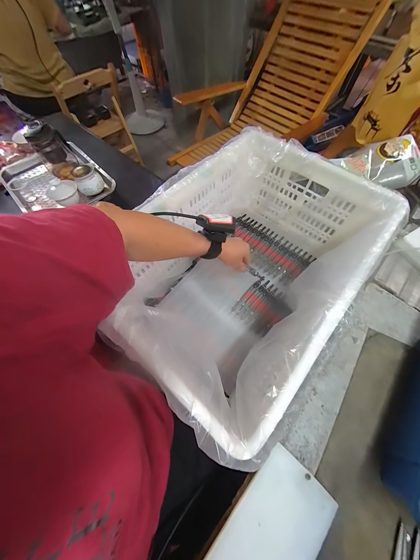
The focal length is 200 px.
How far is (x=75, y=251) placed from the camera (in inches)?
6.87

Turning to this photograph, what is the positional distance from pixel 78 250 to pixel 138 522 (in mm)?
311

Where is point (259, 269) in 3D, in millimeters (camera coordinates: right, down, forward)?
(140, -28, 552)

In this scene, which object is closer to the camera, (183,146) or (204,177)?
(204,177)

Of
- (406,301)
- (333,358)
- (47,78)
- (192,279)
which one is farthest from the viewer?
(47,78)

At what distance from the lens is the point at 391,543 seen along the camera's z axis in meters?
0.235

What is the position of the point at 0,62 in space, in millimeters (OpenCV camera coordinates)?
(-1112, -1153, 1039)

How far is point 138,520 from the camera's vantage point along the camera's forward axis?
0.725ft

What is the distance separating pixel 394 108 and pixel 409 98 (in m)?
0.036

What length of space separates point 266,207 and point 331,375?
44.0cm

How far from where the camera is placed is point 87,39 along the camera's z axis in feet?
4.370

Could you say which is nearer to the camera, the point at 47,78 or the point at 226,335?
the point at 226,335

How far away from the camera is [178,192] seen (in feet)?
1.212

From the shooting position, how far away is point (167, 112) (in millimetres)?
1664

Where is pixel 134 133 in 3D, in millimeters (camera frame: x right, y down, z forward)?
(-626, -1219, 1624)

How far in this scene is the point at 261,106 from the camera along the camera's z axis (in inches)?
42.66

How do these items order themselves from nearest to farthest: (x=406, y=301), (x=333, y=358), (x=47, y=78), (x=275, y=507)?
(x=275, y=507)
(x=333, y=358)
(x=406, y=301)
(x=47, y=78)

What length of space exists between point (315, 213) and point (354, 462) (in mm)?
460

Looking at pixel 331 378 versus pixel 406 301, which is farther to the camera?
pixel 406 301

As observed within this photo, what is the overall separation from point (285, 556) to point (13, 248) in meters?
0.413

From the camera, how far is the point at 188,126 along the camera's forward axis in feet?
4.720

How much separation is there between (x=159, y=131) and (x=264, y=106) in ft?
3.184

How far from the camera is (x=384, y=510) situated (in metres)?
0.247
